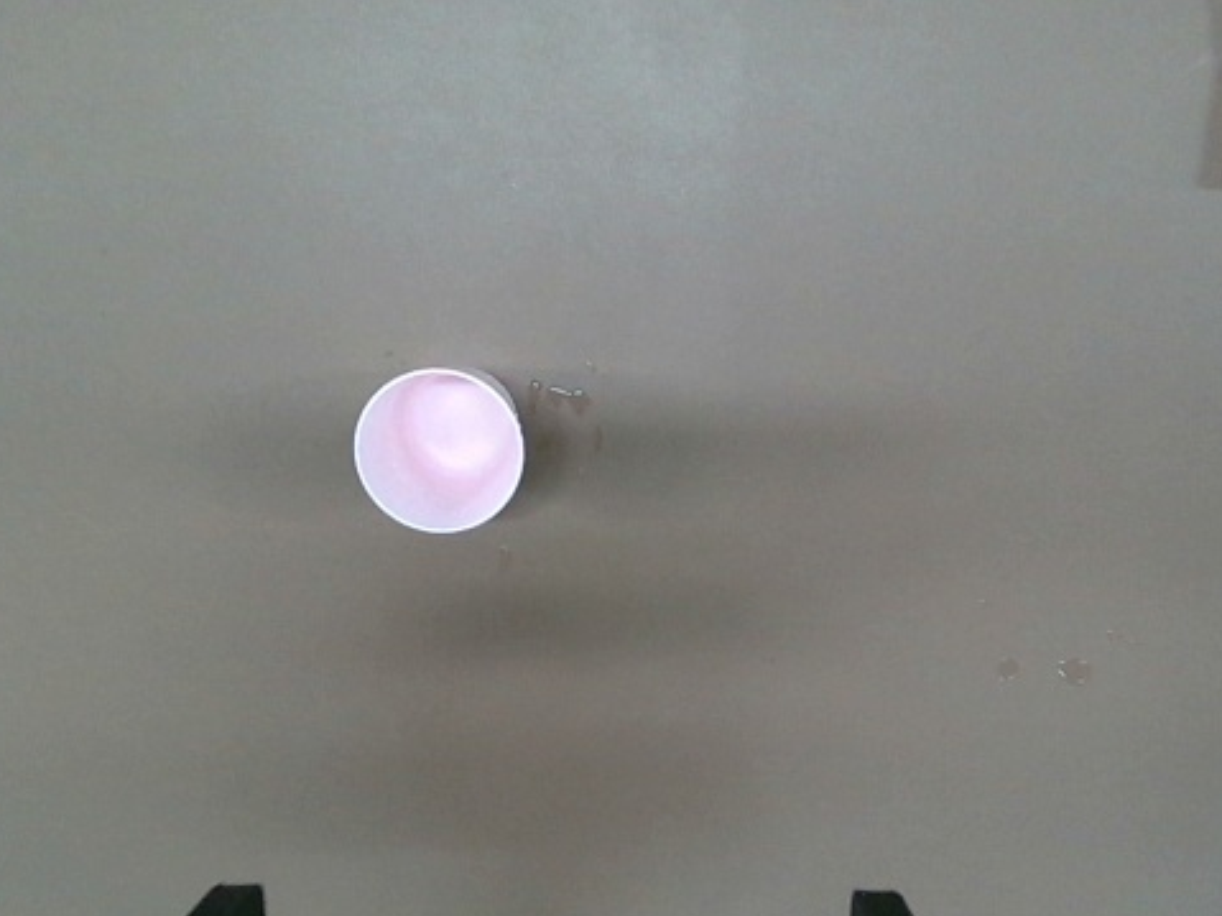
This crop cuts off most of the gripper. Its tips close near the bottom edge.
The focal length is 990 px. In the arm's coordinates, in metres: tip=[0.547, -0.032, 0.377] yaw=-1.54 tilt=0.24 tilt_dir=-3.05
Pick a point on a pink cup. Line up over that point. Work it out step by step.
Pink cup: at (440, 432)
Spot straight below the gripper: (593, 423)
Gap right in the image: about -0.080 m
Gap up in the image: about -0.001 m
Image right, in the arm's axes = (cos(yaw), sin(yaw)) = (cos(-1.54), sin(-1.54)) = (0.031, -1.000)
Image up, in the arm's axes = (-sin(yaw), cos(yaw)) = (1.000, 0.031)
Move = gap right * image right + gap up * image up = -0.080 * (0.031, -1.000) + (-0.001) * (1.000, 0.031) = (-0.003, 0.080) m
Goal = tip + move = (0.547, -0.032) + (-0.003, 0.080) = (0.544, 0.048) m
Length of the move = sqrt((-0.003)^2 + 0.080^2) = 0.080 m
Lined up already (within 0.02 m)? 0.080 >= 0.02, so no
